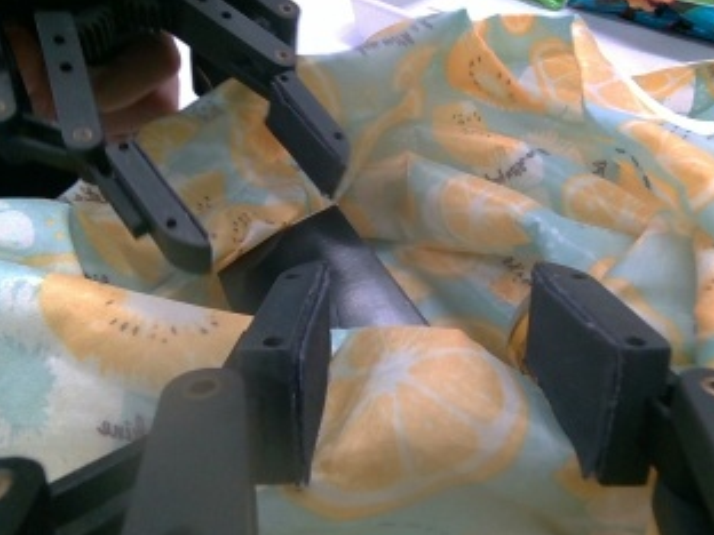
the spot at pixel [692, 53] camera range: 297mm
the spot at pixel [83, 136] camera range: 140mm
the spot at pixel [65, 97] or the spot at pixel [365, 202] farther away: The spot at pixel [365, 202]
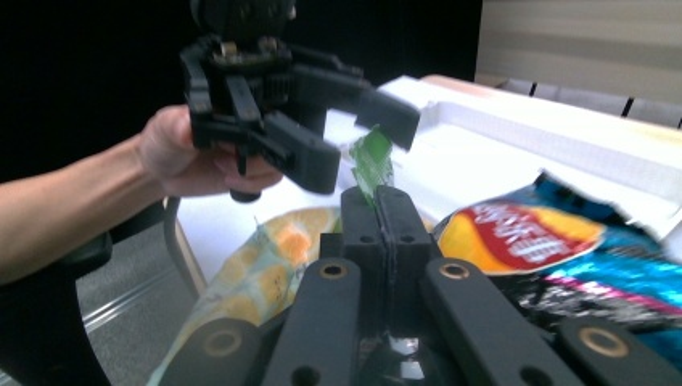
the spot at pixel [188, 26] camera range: 921mm
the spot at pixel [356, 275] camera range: 69mm
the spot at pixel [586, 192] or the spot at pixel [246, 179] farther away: The spot at pixel [586, 192]
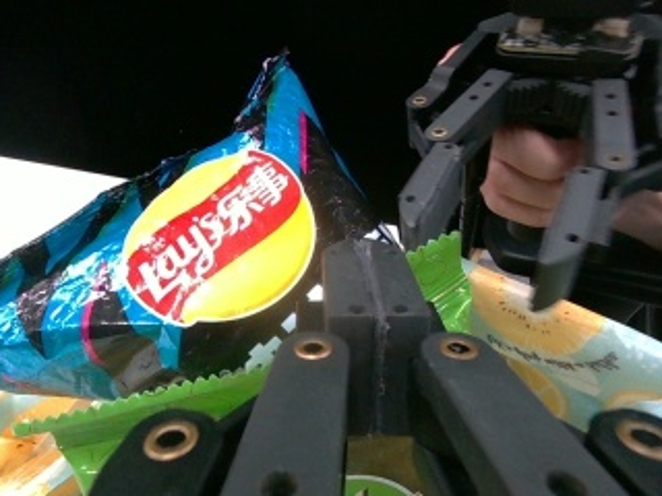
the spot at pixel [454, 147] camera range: 160mm
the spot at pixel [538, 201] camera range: 217mm
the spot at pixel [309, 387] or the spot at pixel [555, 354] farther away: The spot at pixel [555, 354]
